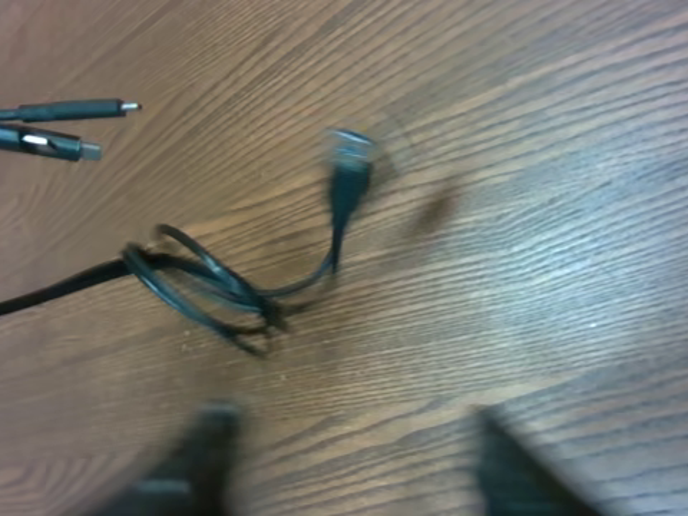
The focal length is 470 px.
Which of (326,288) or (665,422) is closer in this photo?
(665,422)

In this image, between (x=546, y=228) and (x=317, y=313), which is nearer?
(x=546, y=228)

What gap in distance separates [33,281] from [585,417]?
0.517 metres

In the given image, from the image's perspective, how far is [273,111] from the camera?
1.139 ft

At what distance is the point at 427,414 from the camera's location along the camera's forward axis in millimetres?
266

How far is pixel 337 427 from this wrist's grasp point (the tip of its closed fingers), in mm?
214

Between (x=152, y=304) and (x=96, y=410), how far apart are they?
0.116 metres

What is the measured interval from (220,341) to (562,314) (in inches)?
9.38

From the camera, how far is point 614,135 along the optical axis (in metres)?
0.229

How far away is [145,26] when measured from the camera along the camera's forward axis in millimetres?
437

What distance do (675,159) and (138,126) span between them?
0.412 metres

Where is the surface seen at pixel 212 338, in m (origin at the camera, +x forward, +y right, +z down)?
(0.356, -0.099, 0.061)

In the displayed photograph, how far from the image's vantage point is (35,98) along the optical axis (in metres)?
0.529

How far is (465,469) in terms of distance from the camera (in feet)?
0.830

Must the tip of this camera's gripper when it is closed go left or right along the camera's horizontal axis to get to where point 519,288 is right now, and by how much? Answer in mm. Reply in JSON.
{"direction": "right", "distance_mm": 91}

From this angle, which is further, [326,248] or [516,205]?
[326,248]

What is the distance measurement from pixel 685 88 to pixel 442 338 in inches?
6.92

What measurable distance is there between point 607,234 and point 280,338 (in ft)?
0.695

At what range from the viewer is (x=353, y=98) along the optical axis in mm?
312

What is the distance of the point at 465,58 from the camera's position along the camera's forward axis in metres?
0.274

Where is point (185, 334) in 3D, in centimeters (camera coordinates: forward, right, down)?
(37.1, -12.4, 6.0)

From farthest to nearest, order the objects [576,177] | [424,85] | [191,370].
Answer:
[191,370], [424,85], [576,177]

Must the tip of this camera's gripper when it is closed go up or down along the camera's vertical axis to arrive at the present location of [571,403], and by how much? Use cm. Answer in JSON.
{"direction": "down", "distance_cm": 3.9}

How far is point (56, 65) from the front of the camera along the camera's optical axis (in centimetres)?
51.1

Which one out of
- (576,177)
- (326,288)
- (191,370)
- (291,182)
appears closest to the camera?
(576,177)

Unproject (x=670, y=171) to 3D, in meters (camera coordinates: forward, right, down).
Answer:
(0.216, 0.157, -0.042)

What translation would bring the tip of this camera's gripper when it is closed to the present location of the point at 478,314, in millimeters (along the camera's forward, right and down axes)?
(162, 71, -3)
